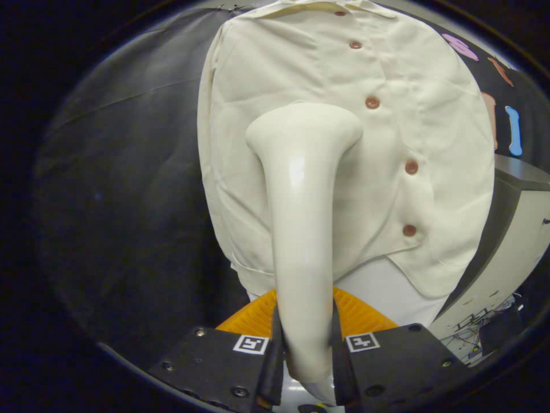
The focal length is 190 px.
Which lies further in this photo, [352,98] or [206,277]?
[206,277]

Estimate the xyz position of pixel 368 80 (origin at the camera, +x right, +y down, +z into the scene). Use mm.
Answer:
(86, -154, 134)

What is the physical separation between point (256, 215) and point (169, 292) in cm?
31.9

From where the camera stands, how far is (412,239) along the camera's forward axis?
0.17 m

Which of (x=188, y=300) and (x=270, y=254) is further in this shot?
(x=188, y=300)

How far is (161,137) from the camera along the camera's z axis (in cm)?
30.6

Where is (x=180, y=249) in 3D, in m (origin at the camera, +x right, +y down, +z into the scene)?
(-0.207, 0.101, 0.357)

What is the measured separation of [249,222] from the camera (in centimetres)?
24.0

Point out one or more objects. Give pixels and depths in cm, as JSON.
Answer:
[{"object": "buttons", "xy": [372, 103], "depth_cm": 14.3}]

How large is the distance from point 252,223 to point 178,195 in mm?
210

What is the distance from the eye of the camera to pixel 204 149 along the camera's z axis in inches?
9.74

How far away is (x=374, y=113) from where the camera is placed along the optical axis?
146mm

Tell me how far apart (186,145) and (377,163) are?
357 mm

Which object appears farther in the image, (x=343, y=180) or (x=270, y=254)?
(x=270, y=254)

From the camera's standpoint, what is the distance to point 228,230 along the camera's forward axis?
0.888 ft

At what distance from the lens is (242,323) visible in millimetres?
89

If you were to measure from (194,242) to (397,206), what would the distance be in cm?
38.0

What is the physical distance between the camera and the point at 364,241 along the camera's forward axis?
18.4 cm
